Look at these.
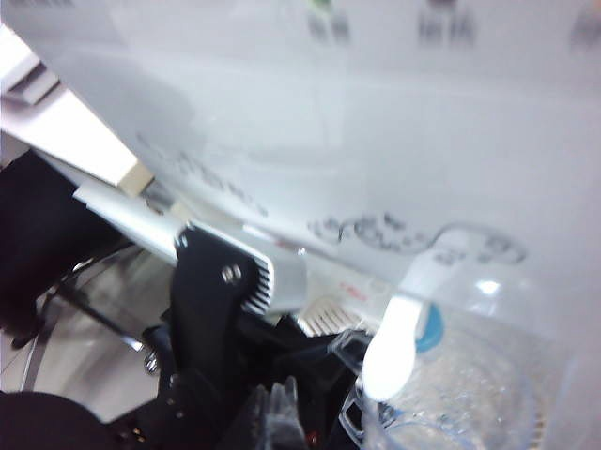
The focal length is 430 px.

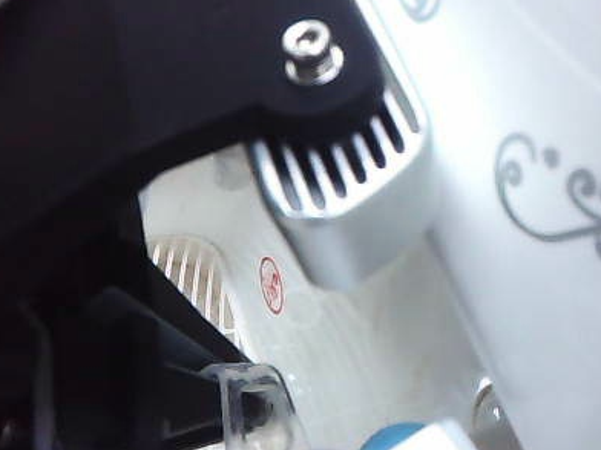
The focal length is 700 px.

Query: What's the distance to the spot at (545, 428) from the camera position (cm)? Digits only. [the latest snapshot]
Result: 10
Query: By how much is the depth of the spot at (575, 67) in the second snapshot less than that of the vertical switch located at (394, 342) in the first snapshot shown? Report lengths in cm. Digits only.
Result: 9
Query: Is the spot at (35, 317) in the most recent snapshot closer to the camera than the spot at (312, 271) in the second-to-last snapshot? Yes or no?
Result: Yes
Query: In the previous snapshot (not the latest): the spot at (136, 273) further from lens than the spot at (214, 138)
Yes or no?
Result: Yes
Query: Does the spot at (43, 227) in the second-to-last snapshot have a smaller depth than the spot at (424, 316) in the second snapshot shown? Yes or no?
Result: No
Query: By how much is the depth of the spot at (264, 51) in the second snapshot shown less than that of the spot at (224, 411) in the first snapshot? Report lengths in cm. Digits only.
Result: 10
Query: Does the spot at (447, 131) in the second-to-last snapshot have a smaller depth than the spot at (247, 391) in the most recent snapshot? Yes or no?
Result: Yes
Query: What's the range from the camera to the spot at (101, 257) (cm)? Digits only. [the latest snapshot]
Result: 15
